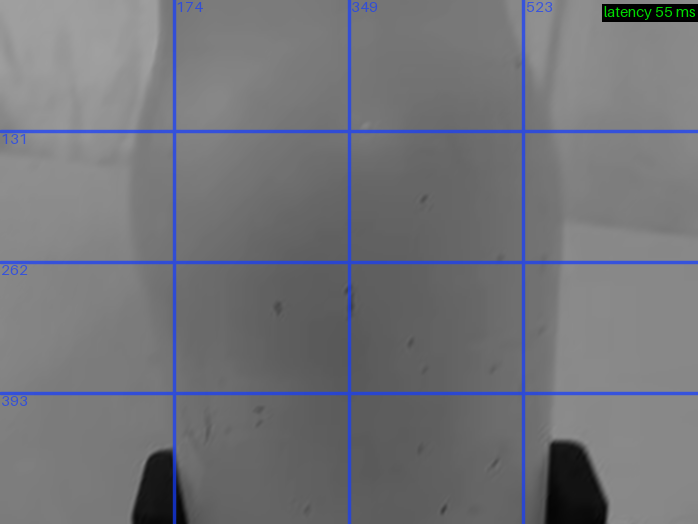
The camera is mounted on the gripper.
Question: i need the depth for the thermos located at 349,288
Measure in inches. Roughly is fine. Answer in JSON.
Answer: {"estimate_in": 5}

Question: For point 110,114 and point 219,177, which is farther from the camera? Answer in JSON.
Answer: {"estimate": "point 110,114"}

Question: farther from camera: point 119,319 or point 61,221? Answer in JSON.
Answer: {"estimate": "point 61,221"}

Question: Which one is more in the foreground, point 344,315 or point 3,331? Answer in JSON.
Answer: {"estimate": "point 344,315"}

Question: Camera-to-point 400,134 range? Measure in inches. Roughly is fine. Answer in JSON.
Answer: {"estimate_in": 4}

